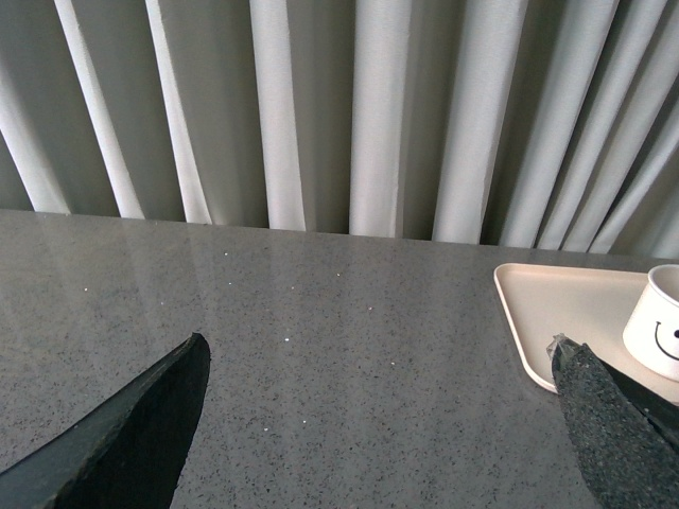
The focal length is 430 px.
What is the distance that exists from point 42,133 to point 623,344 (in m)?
0.839

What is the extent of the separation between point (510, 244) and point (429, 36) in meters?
0.324

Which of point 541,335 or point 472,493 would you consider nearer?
point 472,493

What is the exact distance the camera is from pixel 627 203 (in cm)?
57.9

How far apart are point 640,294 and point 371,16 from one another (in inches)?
19.06

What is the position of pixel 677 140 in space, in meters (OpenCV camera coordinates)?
(0.420, -0.149, 0.520)

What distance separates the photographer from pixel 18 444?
0.350m

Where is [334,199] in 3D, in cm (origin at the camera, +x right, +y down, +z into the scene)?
(-0.6, -9.7, 67.5)

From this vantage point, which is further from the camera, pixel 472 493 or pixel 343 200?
pixel 343 200

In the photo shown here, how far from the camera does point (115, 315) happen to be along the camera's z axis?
492mm

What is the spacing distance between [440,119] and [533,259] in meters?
0.243

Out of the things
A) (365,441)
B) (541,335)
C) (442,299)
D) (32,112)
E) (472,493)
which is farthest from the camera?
(32,112)

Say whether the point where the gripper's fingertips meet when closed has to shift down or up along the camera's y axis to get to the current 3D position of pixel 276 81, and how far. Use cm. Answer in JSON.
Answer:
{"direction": "up", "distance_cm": 25.0}

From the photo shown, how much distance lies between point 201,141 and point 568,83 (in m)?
0.480

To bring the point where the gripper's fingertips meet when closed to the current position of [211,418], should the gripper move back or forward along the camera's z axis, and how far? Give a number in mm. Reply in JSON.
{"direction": "forward", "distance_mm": 269}

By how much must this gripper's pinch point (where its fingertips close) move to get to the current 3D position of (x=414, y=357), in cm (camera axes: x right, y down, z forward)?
(7.0, 7.9, 33.8)

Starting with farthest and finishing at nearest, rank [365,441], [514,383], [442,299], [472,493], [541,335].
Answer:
1. [442,299]
2. [541,335]
3. [514,383]
4. [365,441]
5. [472,493]

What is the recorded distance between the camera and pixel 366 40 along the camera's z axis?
0.507 m

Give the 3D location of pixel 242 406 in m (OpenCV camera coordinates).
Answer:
(-0.087, 0.132, 0.382)

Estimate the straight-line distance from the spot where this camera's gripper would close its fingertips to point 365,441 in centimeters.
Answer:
28.5

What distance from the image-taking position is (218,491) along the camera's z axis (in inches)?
12.48

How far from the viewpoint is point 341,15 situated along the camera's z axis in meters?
0.527

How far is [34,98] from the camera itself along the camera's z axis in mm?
615

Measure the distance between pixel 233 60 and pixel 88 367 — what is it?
424mm

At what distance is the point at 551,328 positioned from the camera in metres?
0.485

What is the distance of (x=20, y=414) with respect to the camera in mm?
375
